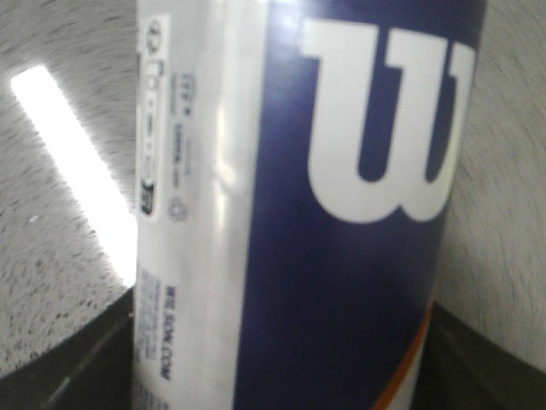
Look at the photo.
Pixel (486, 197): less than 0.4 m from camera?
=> yes
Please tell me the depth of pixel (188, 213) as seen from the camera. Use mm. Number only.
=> 67
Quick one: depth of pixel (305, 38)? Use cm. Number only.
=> 6.0
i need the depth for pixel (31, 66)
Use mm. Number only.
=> 215
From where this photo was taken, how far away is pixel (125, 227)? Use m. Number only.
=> 0.219
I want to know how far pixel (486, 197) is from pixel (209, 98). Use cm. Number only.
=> 22.2
